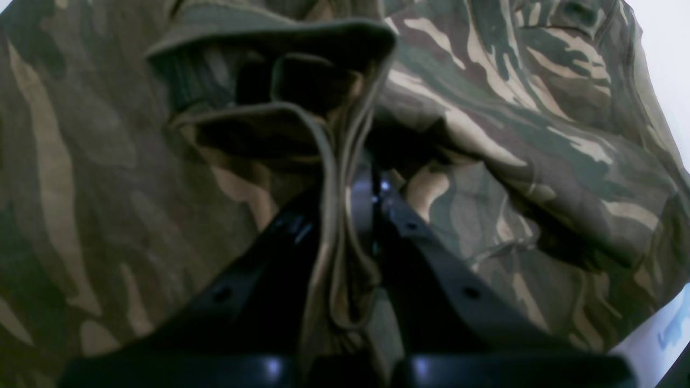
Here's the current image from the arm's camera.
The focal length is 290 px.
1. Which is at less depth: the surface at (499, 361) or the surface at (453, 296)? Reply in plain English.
Pretty sure it's the surface at (499, 361).
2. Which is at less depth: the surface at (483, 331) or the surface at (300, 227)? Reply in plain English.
Pretty sure it's the surface at (483, 331).
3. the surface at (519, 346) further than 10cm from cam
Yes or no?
no
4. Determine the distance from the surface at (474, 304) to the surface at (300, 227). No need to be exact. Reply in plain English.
It's about 5cm.
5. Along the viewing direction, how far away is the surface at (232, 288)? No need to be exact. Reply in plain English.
6cm.
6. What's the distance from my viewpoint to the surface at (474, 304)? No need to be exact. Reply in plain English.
The surface at (474, 304) sits about 6cm away.
